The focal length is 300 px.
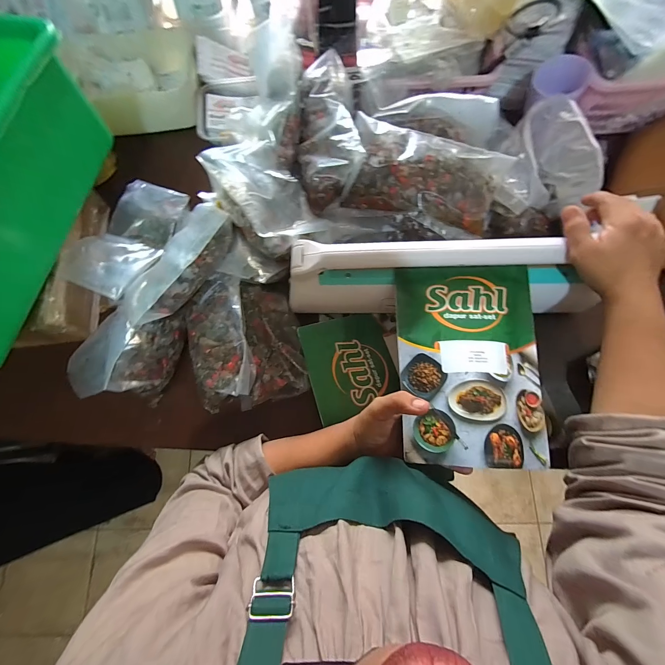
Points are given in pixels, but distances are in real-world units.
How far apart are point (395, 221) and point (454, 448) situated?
0.291 m

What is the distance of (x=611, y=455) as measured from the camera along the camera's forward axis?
26.9 cm

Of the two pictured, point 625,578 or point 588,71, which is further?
point 588,71

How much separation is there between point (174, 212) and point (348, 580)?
1.615 feet

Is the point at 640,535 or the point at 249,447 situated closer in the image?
the point at 640,535

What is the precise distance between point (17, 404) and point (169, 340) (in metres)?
0.764

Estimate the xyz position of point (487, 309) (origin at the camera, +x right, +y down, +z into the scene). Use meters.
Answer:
(0.174, -0.026, 0.335)

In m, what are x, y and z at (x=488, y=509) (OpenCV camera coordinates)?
(0.525, 0.597, 1.006)

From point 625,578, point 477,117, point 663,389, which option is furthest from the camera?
point 477,117

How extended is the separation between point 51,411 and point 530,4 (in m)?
1.410

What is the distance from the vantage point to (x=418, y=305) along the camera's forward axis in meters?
0.345

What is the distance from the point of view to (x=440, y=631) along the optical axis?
183 millimetres

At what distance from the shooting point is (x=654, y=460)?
0.808ft

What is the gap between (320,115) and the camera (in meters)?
0.403

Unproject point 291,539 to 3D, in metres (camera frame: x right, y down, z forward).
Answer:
(-0.033, 0.165, 0.238)

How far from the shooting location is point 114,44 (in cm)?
53.1

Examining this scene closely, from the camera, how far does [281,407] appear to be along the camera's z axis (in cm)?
50.2

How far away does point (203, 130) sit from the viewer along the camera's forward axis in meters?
0.498

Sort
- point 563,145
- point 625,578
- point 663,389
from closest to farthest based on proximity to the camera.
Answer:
1. point 625,578
2. point 663,389
3. point 563,145

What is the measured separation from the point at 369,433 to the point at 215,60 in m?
0.656

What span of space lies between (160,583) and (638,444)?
0.403 meters

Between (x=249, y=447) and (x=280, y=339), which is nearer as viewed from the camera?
(x=249, y=447)

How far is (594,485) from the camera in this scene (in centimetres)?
27.4
